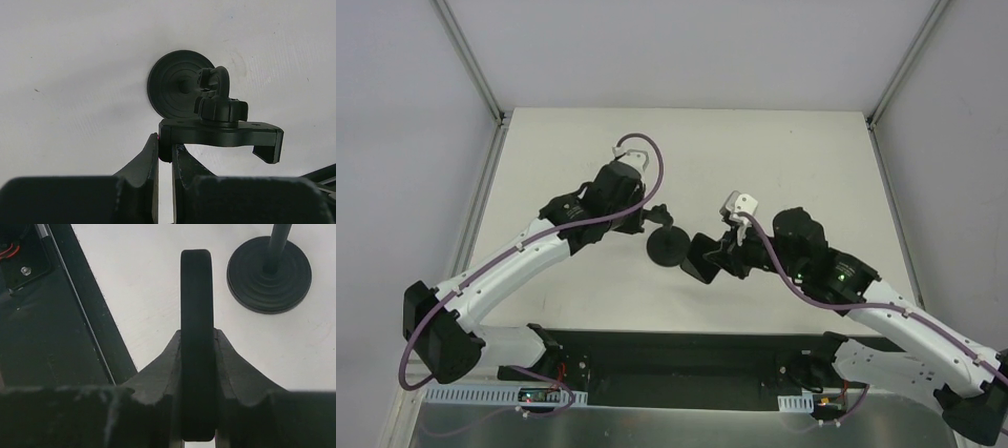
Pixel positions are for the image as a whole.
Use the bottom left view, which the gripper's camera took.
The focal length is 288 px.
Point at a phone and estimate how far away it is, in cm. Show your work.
Pixel: (195, 291)
Endpoints: (197, 250), (199, 440)
Size in the image = sqrt((199 - 197)**2 + (440 - 250)**2) = 190 px
Physical size ~ 7.4 cm
Depth = focal length * physical size / size in the image = 288 * 7.4 / 190 = 11.2 cm
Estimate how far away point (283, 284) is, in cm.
37.7
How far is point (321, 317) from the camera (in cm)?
37.1
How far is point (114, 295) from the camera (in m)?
0.408
